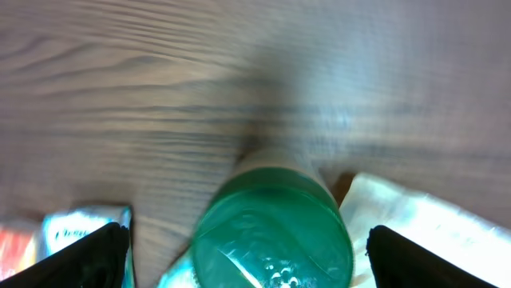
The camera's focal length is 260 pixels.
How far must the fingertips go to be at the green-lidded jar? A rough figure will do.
1 centimeter
